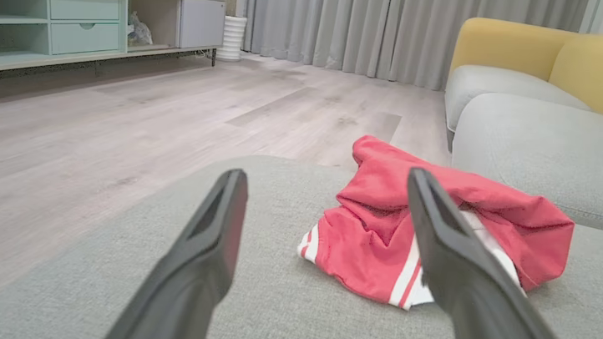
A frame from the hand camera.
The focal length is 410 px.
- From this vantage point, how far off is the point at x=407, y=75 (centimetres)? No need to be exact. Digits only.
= 359
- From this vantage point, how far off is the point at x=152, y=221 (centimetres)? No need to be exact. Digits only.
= 38
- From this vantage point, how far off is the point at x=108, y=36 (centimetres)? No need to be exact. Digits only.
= 204
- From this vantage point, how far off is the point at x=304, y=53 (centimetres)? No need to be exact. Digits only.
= 380
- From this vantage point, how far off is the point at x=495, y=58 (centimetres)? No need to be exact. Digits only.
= 261
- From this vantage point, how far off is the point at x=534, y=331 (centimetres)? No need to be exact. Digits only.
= 6
